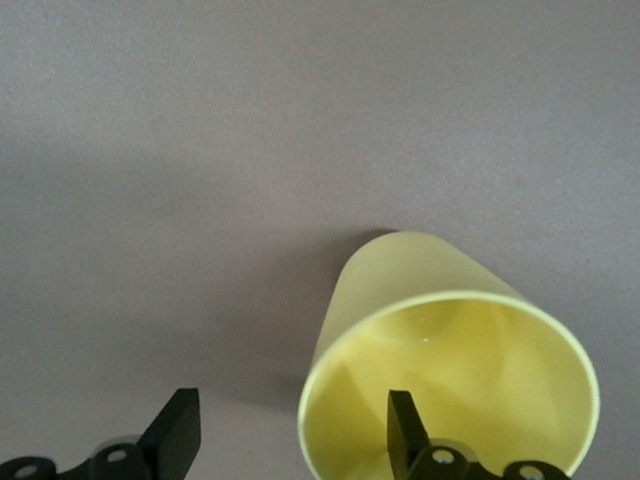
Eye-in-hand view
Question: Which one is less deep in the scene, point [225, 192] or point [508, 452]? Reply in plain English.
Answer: point [508, 452]

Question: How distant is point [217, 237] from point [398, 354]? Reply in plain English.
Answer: Estimated: 86 mm.

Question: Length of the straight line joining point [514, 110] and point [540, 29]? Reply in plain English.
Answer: roughly 32 mm

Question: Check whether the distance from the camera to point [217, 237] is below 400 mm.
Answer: Yes.

